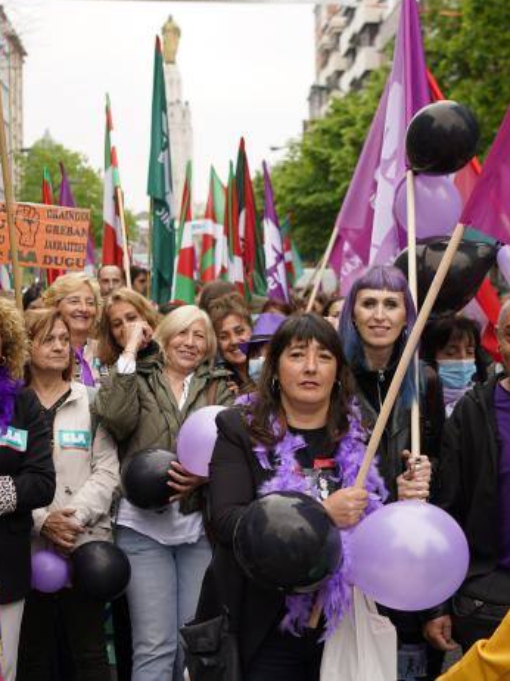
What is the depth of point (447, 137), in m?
4.820
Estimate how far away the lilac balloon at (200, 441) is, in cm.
505.1
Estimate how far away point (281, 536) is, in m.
3.498
